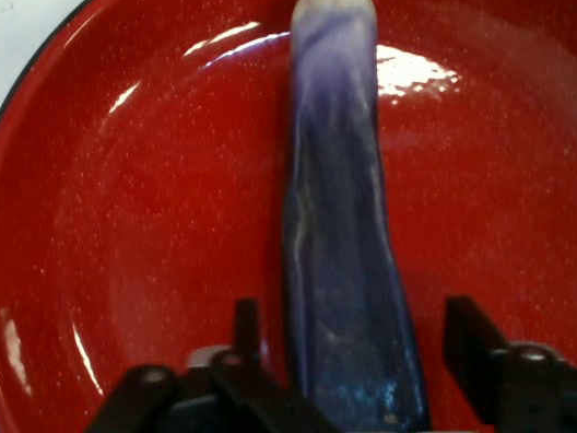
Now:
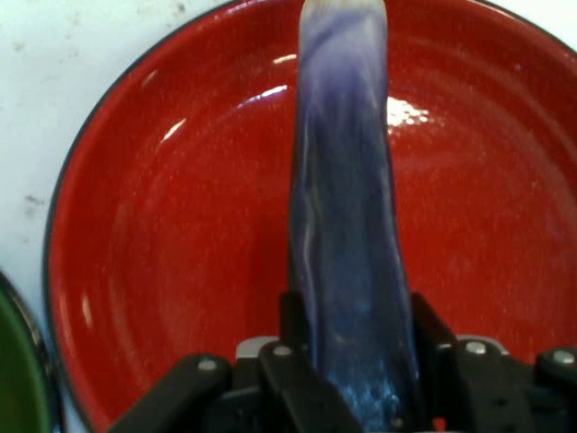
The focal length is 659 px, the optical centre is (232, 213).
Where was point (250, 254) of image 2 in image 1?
[225, 245]
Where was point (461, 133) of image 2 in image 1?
[477, 91]
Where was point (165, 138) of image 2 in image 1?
[117, 106]
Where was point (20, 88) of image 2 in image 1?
out of view
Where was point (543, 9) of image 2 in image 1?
out of view
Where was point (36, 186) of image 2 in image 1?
out of view
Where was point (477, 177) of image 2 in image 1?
[497, 144]
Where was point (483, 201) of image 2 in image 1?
[506, 173]
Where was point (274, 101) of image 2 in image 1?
[251, 55]
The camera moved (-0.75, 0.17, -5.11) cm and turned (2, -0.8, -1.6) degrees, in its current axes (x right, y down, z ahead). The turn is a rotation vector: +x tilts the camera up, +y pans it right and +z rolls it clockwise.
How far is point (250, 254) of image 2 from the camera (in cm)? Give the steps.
Same point in image 1: (225, 245)
Lens distortion: small
With the camera's turn undone = (225, 245) rotated by (-2, 0.8, 1.6) degrees = (233, 268)
Disparity in x = 233 - 250 = -17 px
Pixels from centre = 233 - 232 = 1 px
Depth = (focal length * move right - pixels from centre * move ahead) / disparity = (659 * (-0.75) - 1 * (-5.11)) / (-17) = (-494.25 - (-5.11)) / (-17) = -489.14 / (-17) = 28.8 cm
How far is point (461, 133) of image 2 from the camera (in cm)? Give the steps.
Same point in image 1: (477, 91)
Lens distortion: small
With the camera's turn undone = (477, 91) rotated by (-2, 0.8, 1.6) degrees = (489, 121)
Disparity in x = 489 - 461 = 28 px
Pixels from centre = 489 - 232 = 257 px
Depth = (focal length * move right - pixels from centre * move ahead) / disparity = (659 * (-0.75) - 257 * (-5.11)) / 28 = (-494.25 - (-1313.27)) / 28 = 819.02 / 28 = 29.3 cm
